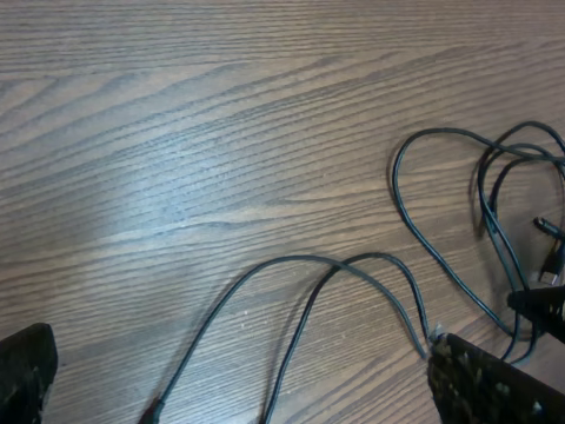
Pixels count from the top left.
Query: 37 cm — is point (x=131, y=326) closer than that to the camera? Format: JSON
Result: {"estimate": true}
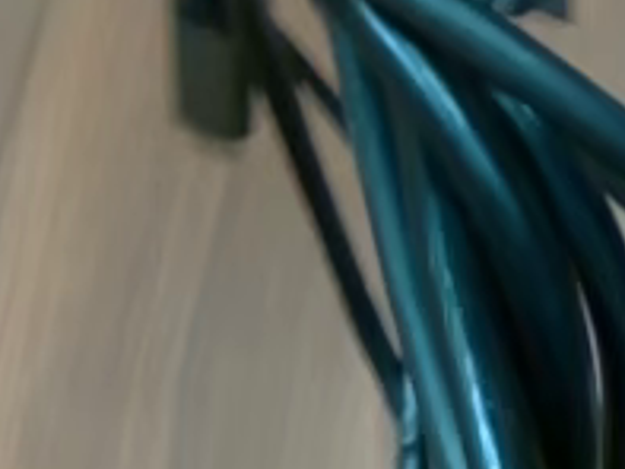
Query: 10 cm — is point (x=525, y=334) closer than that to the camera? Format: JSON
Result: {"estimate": true}
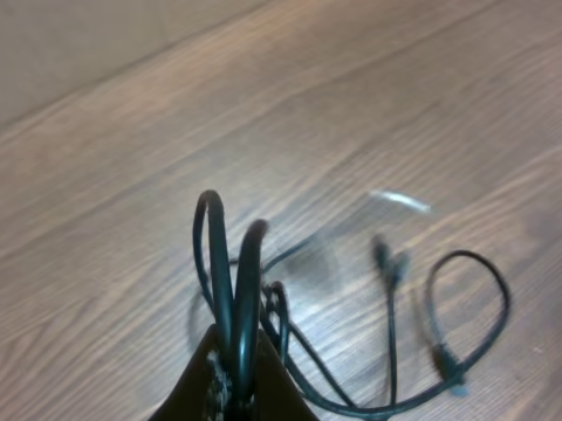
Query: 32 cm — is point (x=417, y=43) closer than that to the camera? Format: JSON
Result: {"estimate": false}
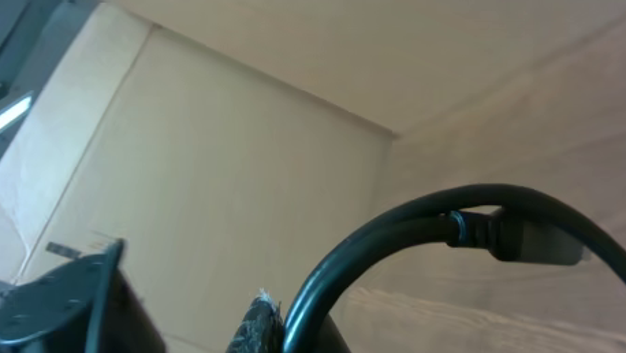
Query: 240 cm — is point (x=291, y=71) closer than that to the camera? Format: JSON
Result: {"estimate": true}
